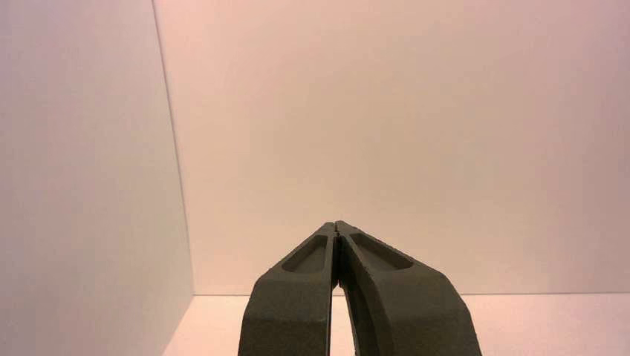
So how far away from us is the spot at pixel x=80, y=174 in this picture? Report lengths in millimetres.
390 mm
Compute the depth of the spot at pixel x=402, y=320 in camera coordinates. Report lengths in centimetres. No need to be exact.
7 cm
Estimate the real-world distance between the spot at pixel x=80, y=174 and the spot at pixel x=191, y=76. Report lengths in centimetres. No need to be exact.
27 cm
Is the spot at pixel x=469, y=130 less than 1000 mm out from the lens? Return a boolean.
True
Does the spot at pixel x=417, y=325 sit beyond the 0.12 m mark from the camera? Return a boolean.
False
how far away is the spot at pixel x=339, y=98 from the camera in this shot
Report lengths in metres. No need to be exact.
0.58 m
